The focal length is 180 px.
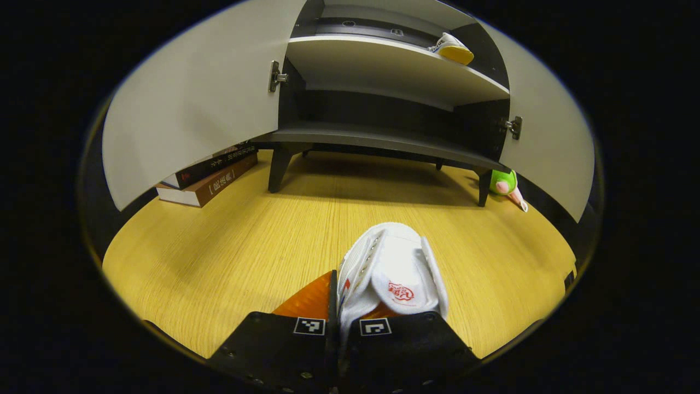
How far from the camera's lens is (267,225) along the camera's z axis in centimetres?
22.3

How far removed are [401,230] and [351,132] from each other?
0.174 m

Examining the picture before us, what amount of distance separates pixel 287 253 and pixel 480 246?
0.275m

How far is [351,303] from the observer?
0.094 m

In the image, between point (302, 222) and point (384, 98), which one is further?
point (384, 98)

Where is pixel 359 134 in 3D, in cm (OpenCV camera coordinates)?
(1.4, -10.4, 23.2)

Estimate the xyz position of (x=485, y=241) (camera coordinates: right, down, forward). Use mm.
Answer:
(225, 78, 215)

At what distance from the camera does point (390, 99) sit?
38.6 centimetres

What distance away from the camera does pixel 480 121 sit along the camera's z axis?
0.972ft

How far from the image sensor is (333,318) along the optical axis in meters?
0.075

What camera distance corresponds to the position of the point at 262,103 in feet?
0.566

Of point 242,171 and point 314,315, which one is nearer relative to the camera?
point 314,315

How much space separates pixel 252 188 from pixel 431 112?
0.509 m

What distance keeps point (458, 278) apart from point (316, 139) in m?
0.268

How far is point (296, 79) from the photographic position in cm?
26.8

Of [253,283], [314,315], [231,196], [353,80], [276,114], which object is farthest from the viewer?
[353,80]

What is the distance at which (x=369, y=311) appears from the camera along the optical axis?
8.7 cm

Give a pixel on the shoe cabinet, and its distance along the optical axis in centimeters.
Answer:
[383,93], 37.8 centimeters

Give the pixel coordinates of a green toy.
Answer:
(506,183)
